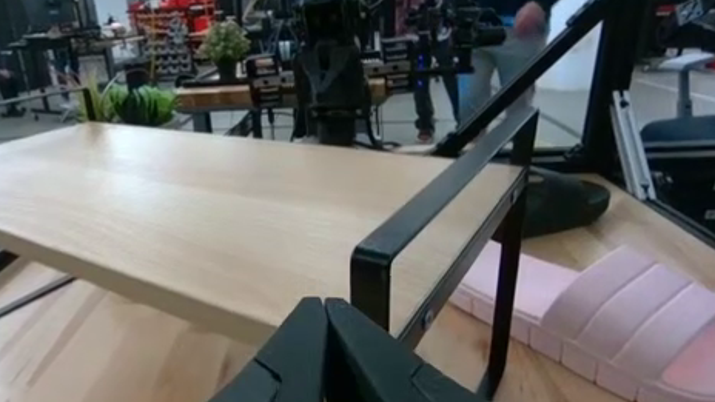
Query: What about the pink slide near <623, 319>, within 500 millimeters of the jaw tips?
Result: yes
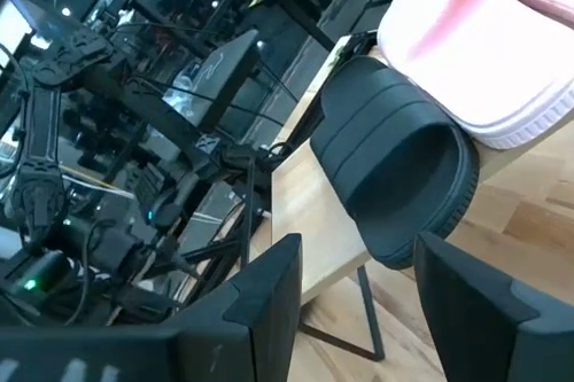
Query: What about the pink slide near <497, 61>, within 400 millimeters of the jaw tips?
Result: yes
